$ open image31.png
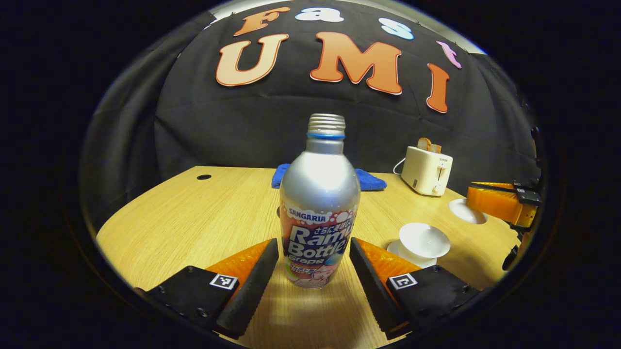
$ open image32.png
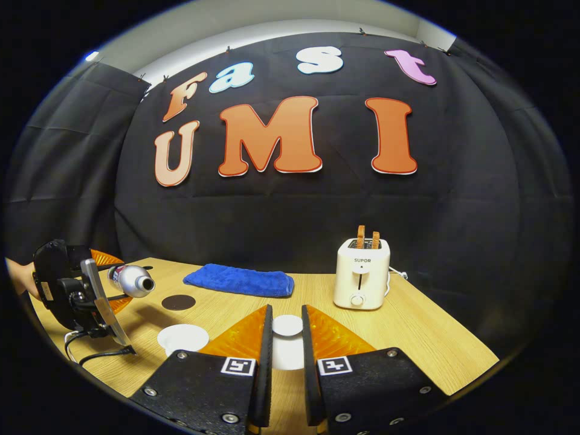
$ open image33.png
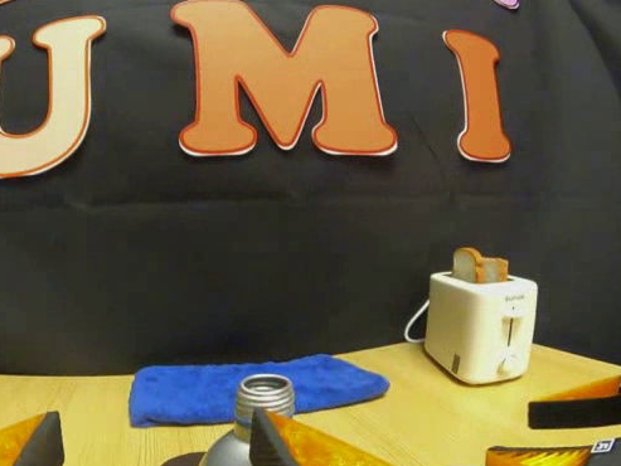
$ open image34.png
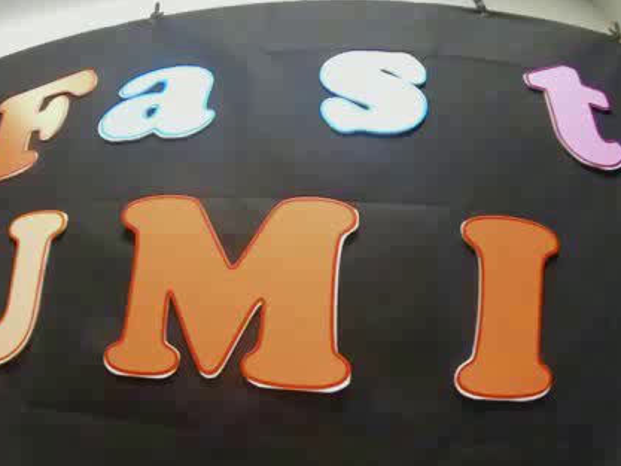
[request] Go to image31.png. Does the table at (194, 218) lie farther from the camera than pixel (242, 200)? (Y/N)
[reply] N
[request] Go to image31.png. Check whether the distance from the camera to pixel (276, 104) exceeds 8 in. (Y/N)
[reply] Y
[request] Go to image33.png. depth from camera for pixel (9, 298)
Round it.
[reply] 18 in
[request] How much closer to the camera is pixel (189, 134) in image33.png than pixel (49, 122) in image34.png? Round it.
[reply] 15 in
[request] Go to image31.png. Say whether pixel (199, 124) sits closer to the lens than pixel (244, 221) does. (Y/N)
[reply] N
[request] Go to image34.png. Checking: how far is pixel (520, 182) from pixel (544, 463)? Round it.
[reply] 19 in
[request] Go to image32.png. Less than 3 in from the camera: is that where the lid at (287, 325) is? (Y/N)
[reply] N
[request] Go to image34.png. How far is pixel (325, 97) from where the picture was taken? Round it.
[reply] 34 in
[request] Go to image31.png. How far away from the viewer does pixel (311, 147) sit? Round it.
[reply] 4 in
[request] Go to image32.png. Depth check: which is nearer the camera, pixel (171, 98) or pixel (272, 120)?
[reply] pixel (272, 120)
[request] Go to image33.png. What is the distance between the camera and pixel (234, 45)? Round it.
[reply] 23 in
